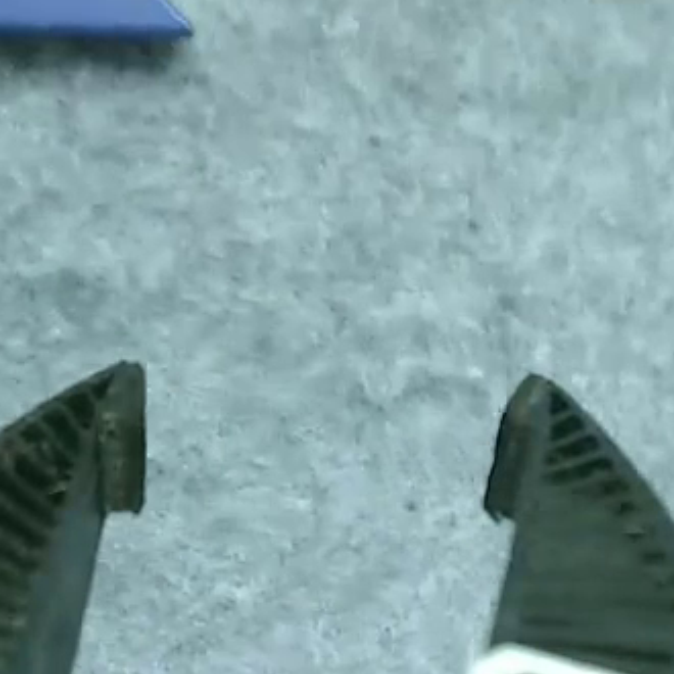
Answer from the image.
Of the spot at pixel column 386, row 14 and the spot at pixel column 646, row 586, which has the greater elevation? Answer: The spot at pixel column 646, row 586.
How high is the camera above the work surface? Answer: 16.9 centimeters.
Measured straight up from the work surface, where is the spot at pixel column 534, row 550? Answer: 8.4 centimeters.
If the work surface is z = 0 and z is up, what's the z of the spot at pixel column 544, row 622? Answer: 9.3 centimeters.
